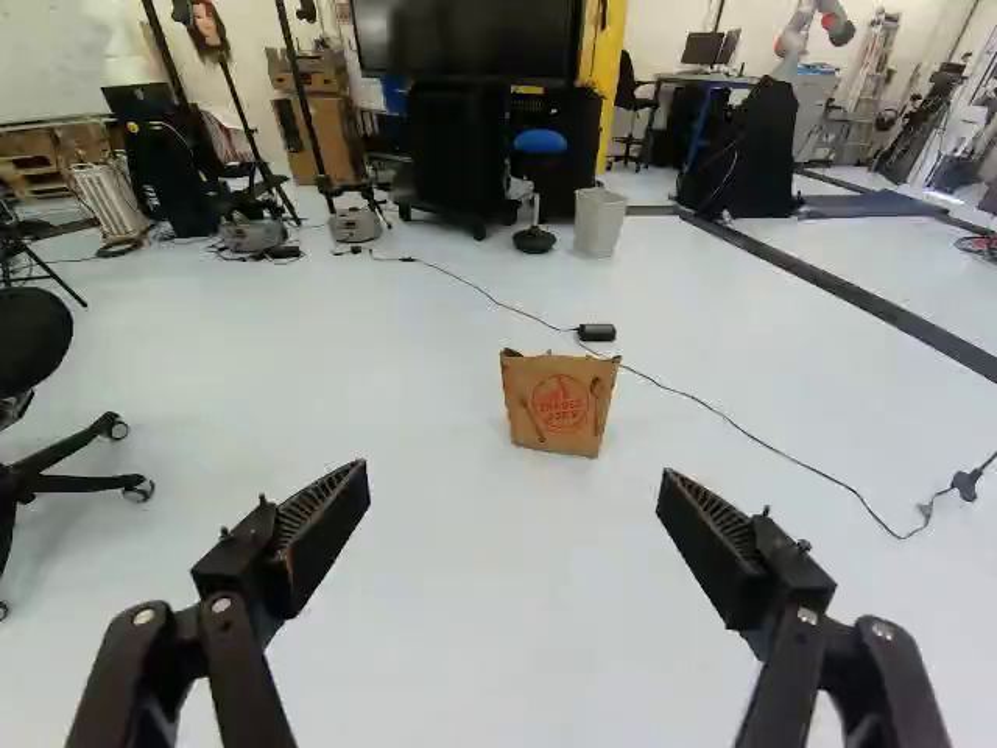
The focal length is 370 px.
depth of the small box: 1.79 m.
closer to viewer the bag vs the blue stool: The bag.
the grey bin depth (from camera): 2.43 m.
